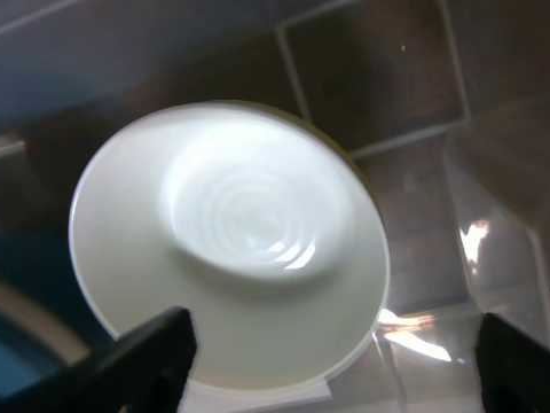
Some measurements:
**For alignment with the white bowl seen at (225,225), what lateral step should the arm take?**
5.1cm to the left

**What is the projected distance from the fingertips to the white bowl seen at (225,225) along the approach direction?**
About 8.5cm

